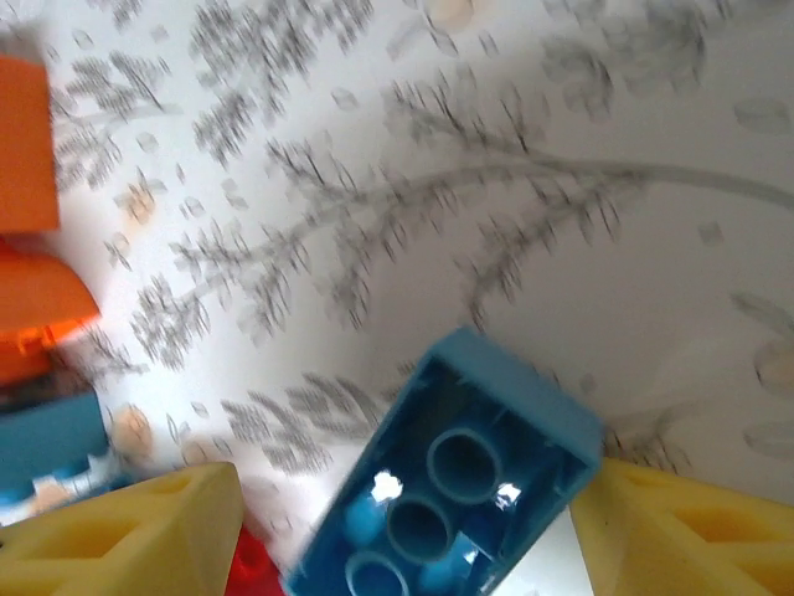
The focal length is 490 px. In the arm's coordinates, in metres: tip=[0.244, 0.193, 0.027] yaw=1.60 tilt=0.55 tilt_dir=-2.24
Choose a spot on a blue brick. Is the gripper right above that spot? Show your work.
Blue brick: at (472, 422)
Where the gripper would land: (406, 482)
Gap right in the picture ≈ 0.014 m
Gap up in the picture ≈ 0.016 m
Picture right, in the arm's axes = (cos(yaw), sin(yaw)) = (cos(1.60), sin(1.60)) = (-0.029, 1.000)
Picture up, in the arm's axes = (-sin(yaw), cos(yaw)) = (-1.000, -0.029)
Move = gap right * picture right + gap up * picture up = 0.014 * (-0.029, 1.000) + 0.016 * (-1.000, -0.029) = (-0.016, 0.014) m
Goal = tip + move = (0.244, 0.193) + (-0.016, 0.014) = (0.228, 0.207) m
Distance to move = sqrt((-0.016)^2 + 0.014^2) = 0.021 m
Lined up (within 0.02 m)? 0.021 >= 0.02, so no
